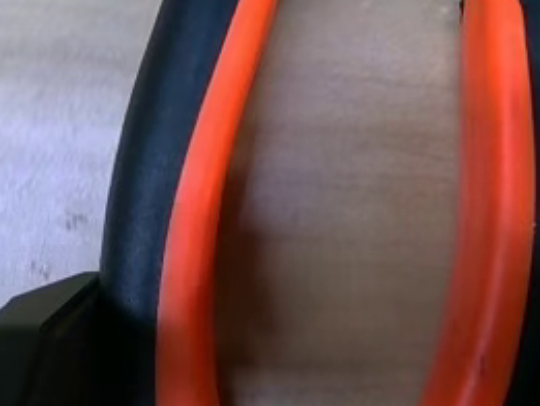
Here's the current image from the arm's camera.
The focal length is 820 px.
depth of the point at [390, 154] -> 0.109 m
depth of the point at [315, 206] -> 0.107 m
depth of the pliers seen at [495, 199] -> 0.091 m
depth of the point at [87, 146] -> 0.110 m
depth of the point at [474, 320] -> 0.088 m
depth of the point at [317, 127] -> 0.109 m
